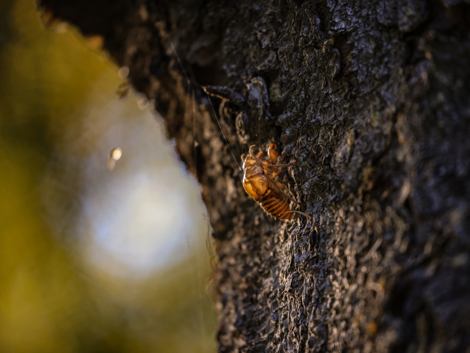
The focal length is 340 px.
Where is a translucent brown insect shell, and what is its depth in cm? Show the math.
Pixel: (266, 183)
Edge pixels: (251, 146), (280, 219)
Apparent span = √((280 − 251)² + (219 − 146)²) = 79 px
Physical span ≈ 2.7 cm
Depth = focal length × physical span ÷ apparent span = 340 × 2.7 ÷ 79 = 11.6 cm
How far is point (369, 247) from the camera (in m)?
0.078
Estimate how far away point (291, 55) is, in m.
0.106
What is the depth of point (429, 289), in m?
0.067
